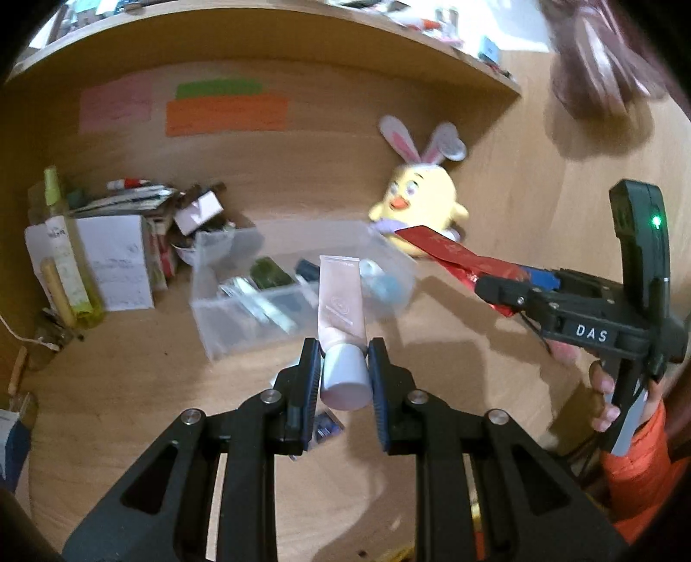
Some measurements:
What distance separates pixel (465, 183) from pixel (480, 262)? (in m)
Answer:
0.346 m
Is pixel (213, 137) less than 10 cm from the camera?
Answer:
no
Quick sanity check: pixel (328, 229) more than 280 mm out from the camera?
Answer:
yes
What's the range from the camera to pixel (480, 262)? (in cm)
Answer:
18.9 cm
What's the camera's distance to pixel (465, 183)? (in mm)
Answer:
458 mm
